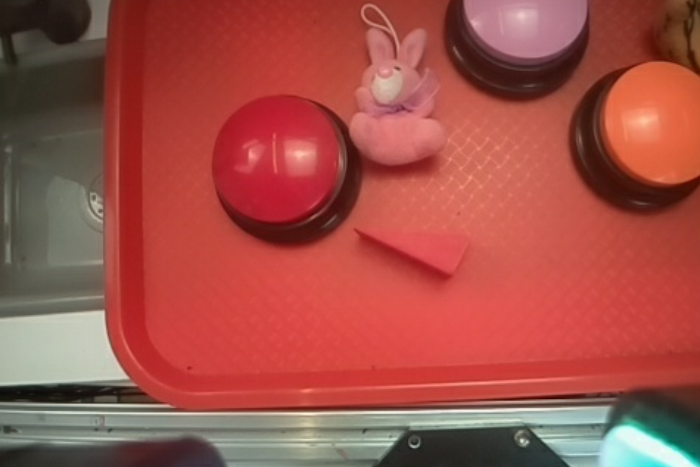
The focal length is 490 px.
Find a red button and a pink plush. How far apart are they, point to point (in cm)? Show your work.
Red button: pixel (280, 162), depth ≈ 26.8 cm
Pink plush: pixel (397, 106), depth ≈ 27.3 cm
Offset in the image plane ≈ 7.2 cm
Depth offset = 27.3 − 26.8 = 0.5 cm
Straight-line distance = √(offset in the image plane² + depth offset²) = √(7.2² + 0.5²) = 7.2 cm
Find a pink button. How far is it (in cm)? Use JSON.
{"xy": [525, 8], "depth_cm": 26.6}
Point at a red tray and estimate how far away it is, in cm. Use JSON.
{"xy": [155, 330], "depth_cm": 29.9}
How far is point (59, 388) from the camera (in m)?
0.309
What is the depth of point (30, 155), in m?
0.311
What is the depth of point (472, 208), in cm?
30.1
